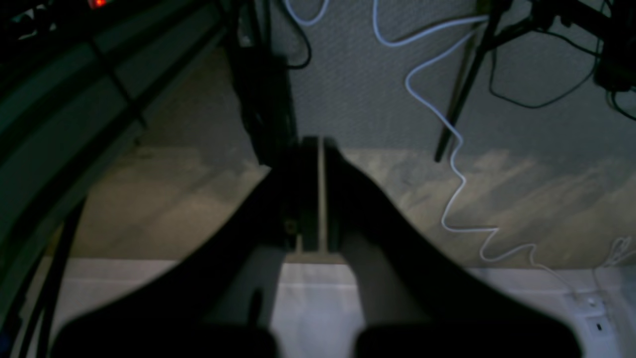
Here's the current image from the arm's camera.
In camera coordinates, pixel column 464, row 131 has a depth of 66.0cm.
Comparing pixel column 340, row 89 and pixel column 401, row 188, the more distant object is pixel column 401, row 188.
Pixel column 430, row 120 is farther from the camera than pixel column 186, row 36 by 36.4cm.
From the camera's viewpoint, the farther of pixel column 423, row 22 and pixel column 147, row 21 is pixel column 423, row 22.
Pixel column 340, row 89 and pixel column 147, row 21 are 41.5cm apart.
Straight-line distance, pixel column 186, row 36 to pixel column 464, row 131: 62.2cm.
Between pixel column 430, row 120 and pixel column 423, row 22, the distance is 21.6cm.
